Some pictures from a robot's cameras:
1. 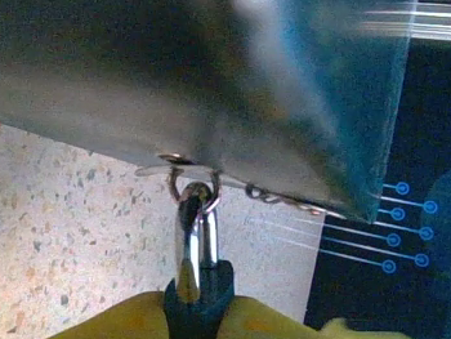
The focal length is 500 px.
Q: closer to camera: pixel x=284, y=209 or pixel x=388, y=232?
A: Pixel x=284, y=209.
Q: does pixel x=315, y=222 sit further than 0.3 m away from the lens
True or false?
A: True.
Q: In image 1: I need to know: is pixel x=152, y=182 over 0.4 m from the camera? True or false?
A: False.
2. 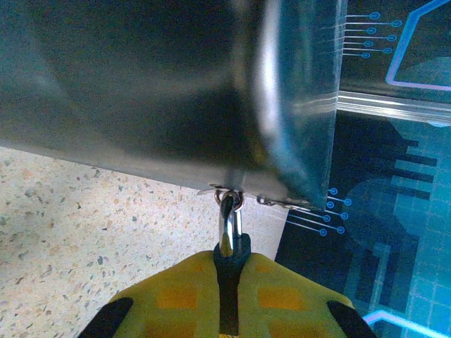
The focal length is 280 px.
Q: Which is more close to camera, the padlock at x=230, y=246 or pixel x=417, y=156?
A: The padlock at x=230, y=246.
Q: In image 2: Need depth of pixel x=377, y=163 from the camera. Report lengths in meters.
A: 0.705 m.
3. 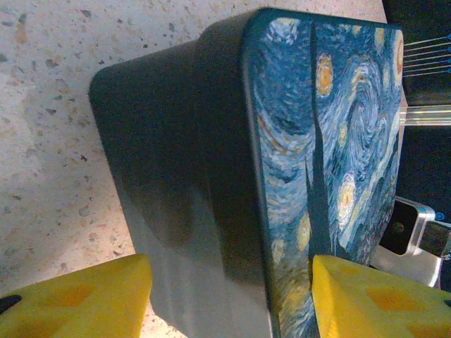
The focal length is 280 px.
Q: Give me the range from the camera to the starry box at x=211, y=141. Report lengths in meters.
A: 0.064 m.
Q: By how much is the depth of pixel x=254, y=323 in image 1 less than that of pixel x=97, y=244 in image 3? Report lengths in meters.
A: 0.030 m.
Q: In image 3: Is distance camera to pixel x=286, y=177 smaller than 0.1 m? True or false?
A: True.
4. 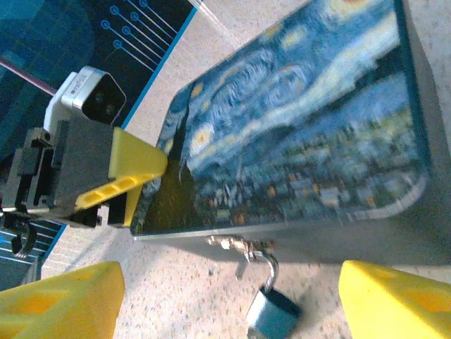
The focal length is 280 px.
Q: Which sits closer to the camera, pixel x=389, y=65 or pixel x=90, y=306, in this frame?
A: Pixel x=90, y=306.
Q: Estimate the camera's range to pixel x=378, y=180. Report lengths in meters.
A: 0.083 m.
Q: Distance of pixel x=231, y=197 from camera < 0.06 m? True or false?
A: False.
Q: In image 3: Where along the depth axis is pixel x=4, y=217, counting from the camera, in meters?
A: 0.087 m.
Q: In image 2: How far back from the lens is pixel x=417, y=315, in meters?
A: 0.594 m.
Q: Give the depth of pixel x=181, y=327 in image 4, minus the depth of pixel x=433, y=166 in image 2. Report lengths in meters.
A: -0.445 m.
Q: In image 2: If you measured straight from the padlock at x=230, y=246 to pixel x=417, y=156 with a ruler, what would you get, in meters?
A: 0.767 m.
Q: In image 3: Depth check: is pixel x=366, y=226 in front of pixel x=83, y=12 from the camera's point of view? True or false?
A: False.
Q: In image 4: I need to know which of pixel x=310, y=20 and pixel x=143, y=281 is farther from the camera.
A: Pixel x=143, y=281.
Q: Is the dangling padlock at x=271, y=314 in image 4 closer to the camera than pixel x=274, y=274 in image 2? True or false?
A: False.
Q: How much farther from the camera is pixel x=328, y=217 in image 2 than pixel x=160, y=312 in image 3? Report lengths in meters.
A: 0.578 m.
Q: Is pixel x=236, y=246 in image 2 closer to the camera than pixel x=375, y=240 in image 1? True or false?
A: True.
